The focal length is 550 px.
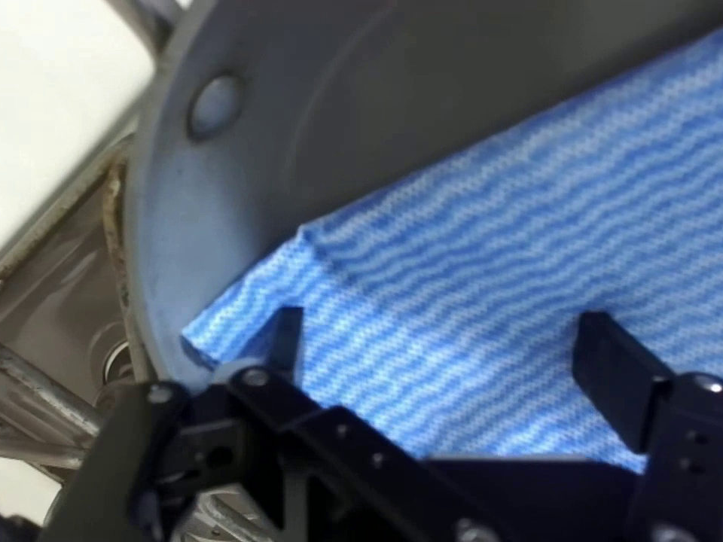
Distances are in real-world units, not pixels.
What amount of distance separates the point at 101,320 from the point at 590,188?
8.43 inches

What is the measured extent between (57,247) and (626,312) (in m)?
0.209

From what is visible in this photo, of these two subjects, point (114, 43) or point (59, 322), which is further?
point (59, 322)

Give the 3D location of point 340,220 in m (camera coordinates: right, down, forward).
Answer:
(-0.006, -0.014, 0.154)

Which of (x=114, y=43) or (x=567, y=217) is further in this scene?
(x=114, y=43)

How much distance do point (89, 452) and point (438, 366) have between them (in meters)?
0.105

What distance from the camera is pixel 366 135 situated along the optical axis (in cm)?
14.7

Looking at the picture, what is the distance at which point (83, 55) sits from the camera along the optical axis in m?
0.173

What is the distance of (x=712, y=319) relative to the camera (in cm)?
16.1

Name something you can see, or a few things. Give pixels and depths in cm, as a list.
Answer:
- towel [529, 225]: 14.9 cm
- pan [453, 76]: 14.1 cm

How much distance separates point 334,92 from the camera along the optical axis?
0.138 metres

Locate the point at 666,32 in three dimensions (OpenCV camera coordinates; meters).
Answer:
(0.074, -0.058, 0.140)

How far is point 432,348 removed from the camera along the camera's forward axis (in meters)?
0.168

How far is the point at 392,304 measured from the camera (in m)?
0.163

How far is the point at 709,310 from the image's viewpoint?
0.523 feet

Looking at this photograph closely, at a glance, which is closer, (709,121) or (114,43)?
(709,121)

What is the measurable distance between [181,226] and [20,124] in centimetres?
10.9

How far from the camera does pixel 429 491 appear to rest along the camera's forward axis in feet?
0.253
